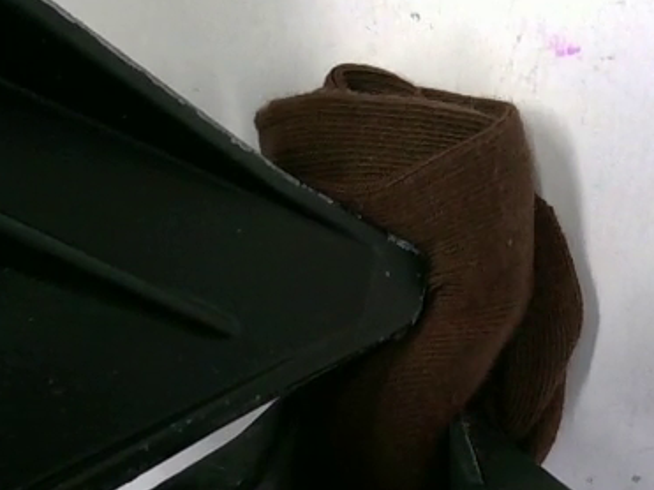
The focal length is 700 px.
When point [630, 41] and point [131, 427] are compared by camera distance, the farther is point [630, 41].
The camera is separated from point [487, 138] by 111mm.
The dark brown sock seen at [429, 244] appears at a camera distance of 111mm.
